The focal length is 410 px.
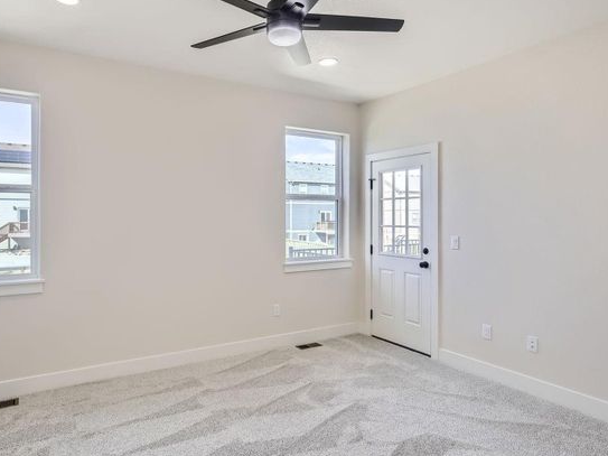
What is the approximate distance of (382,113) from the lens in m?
4.52

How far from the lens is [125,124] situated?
3313mm

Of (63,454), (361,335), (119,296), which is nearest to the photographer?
(63,454)

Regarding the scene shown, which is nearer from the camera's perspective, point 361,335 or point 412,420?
point 412,420

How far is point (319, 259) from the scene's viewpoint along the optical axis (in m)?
4.59

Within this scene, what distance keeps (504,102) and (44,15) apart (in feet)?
11.2

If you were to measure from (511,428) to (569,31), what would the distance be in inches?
105

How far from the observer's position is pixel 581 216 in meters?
2.99

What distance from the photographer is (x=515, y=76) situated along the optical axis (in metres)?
3.33

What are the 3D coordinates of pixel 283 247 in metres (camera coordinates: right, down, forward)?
(-0.23, 0.20, 4.26)

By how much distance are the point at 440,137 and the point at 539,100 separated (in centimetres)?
88

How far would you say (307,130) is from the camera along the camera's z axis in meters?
4.43

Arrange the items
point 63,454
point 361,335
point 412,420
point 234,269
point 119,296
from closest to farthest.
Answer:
point 63,454, point 412,420, point 119,296, point 234,269, point 361,335

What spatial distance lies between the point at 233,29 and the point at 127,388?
2.77 metres

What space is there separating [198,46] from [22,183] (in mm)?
1820

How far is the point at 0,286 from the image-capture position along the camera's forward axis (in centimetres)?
281

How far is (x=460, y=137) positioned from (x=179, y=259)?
2.75 m

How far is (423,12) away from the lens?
2.62 metres

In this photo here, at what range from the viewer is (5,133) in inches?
114

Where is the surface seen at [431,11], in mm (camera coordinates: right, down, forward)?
(786, -1356, 2607)

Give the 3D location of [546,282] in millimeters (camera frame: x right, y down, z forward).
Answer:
(1777, 401, 3192)

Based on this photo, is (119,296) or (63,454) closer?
(63,454)

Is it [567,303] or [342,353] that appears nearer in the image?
[567,303]
